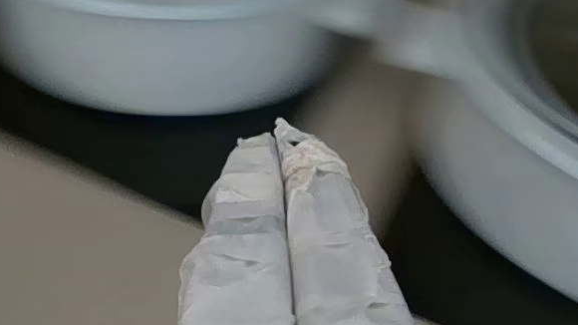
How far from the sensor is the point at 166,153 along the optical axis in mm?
485

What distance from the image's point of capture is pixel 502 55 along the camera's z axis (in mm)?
440

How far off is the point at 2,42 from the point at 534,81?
411 millimetres

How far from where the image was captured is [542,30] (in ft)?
1.658

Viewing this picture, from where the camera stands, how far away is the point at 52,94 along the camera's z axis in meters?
0.513

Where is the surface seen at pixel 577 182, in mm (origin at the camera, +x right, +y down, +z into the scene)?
(168, 12, 394)

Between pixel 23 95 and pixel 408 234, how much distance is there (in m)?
0.325

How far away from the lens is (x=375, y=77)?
59.7 cm

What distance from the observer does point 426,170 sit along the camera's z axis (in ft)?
1.669

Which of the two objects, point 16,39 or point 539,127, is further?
point 16,39

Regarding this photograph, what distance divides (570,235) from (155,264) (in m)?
0.258

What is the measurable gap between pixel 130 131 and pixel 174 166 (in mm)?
56

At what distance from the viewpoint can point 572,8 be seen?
53.5 centimetres

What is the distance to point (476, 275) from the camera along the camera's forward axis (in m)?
0.444

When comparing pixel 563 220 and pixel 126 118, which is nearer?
pixel 563 220

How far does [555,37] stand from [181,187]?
311mm

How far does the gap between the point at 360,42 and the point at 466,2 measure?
16.0cm

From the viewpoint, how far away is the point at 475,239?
0.466 m

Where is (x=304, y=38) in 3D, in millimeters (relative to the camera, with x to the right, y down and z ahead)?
(11, -104, 546)

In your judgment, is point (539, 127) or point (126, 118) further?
point (126, 118)

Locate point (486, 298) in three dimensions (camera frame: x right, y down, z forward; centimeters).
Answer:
(12.9, 9.0, 43.2)
